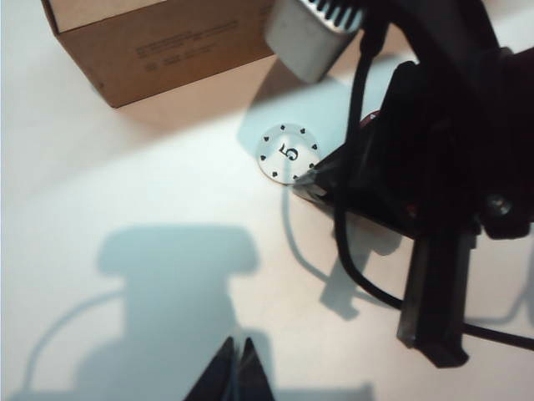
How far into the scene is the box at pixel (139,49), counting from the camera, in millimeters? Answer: About 201 mm.
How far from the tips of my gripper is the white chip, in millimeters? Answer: 157 mm, roughly.
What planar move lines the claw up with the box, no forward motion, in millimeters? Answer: You'd go 63 mm left and 52 mm up.
